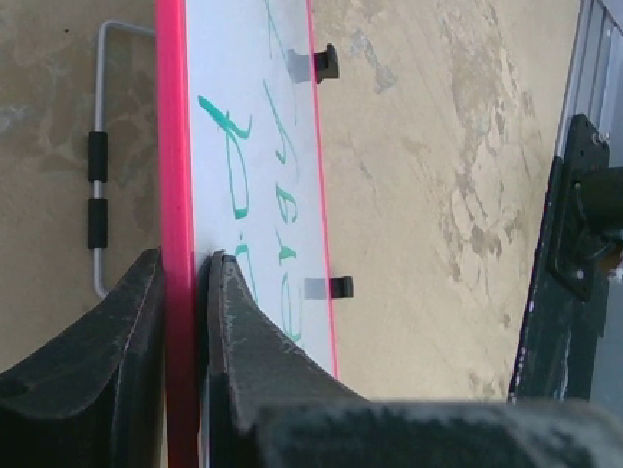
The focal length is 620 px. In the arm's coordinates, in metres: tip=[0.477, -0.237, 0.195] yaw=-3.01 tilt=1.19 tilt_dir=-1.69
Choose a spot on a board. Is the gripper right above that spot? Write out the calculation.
Board: pixel (240, 163)
Going straight down, the gripper lands at: (0, 301)
Gap right in the image ≈ 0.026 m
Gap up in the image ≈ 0.034 m
Image right, in the arm's axes = (cos(yaw), sin(yaw)) = (cos(-3.01), sin(-3.01)) = (-0.991, -0.131)
Image up, in the arm's axes = (-sin(yaw), cos(yaw)) = (0.131, -0.991)
Move = gap right × image right + gap up × image up = 0.026 × (-0.991, -0.131) + 0.034 × (0.131, -0.991) = (-0.021, -0.037) m
Target = tip + move = (0.477, -0.237) + (-0.021, -0.037) = (0.456, -0.274) m
Distance to move = √((-0.021)² + (-0.037)²) = 0.043 m
Lined up (within 0.02 m)? 0.043 ≥ 0.02, so no
